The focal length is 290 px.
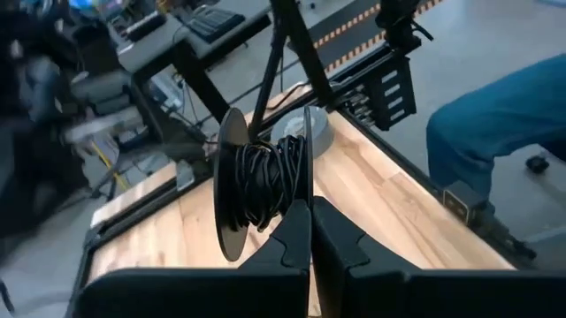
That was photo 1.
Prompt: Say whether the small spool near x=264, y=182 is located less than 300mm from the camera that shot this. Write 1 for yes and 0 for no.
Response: 1

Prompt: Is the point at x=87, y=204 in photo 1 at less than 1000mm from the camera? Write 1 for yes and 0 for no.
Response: 0

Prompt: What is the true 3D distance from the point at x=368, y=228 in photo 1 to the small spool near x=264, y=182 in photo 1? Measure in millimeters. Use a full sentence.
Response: A straight line from the point at x=368, y=228 in photo 1 to the small spool near x=264, y=182 in photo 1 would be 377mm long.

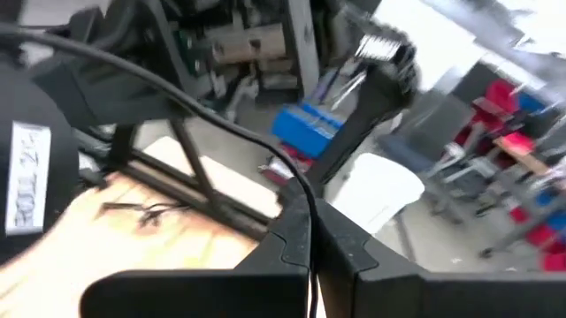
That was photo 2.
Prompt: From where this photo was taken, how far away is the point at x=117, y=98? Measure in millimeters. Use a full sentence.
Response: The depth of the point at x=117, y=98 is 129mm.

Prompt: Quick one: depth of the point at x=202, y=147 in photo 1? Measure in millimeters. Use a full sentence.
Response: The camera depth at the point at x=202, y=147 in photo 1 is 708mm.

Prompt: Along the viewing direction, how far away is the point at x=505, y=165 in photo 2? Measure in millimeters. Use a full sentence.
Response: Along the camera's viewing axis, the point at x=505, y=165 in photo 2 is 3511mm out.

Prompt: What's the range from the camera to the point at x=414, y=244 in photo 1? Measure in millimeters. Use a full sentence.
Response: The point at x=414, y=244 in photo 1 sits 418mm from the camera.

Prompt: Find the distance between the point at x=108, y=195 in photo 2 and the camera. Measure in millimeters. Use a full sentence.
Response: The depth of the point at x=108, y=195 in photo 2 is 512mm.

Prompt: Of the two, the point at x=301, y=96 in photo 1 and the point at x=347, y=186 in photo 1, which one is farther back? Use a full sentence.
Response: Of the pair the point at x=301, y=96 in photo 1 and the point at x=347, y=186 in photo 1, the one farther out is the point at x=301, y=96 in photo 1.

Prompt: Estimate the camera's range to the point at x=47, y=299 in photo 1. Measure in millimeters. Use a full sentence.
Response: The point at x=47, y=299 in photo 1 is at a depth of 1898mm.

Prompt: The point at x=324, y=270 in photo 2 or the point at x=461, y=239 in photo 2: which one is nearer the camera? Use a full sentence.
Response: Between the point at x=324, y=270 in photo 2 and the point at x=461, y=239 in photo 2, the one more in the foreground is the point at x=324, y=270 in photo 2.

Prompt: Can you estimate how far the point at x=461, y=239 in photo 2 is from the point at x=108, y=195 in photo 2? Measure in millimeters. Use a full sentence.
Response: distance from the point at x=108, y=195 in photo 2 to the point at x=461, y=239 in photo 2 is roughly 3335mm

